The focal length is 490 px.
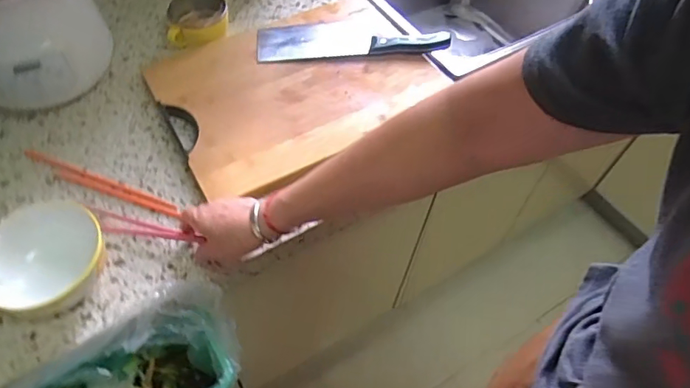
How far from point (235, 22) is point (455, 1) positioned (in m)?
0.586

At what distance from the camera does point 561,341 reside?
1.400ft

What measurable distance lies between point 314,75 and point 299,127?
10.2cm

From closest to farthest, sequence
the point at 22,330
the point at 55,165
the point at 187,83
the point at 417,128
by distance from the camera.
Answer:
the point at 417,128, the point at 22,330, the point at 55,165, the point at 187,83

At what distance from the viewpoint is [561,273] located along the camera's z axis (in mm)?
1400

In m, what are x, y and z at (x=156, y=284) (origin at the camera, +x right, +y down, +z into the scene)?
(-0.218, 0.104, 0.557)

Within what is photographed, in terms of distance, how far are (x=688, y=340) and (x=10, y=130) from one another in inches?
31.05

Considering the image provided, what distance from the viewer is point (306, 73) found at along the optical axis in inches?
28.62

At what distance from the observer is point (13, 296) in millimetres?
513

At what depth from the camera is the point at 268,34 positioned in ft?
2.577

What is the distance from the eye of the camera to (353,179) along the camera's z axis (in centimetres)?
42.2

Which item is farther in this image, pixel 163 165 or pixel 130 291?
pixel 163 165

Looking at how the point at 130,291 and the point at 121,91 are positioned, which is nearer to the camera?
the point at 130,291

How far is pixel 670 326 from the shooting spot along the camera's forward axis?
262 millimetres

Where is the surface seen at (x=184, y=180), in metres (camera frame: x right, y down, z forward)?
(-0.213, -0.018, 0.640)

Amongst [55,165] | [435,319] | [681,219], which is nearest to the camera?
[681,219]

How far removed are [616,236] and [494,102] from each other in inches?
49.61

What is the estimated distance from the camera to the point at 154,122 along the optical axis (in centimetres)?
69.3

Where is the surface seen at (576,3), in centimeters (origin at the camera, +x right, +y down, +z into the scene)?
(44.7, -37.0, 97.0)

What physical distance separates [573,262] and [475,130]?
3.901 ft

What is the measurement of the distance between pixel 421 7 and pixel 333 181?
845 mm

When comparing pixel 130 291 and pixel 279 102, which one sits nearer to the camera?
pixel 130 291

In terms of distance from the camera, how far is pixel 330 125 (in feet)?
2.196
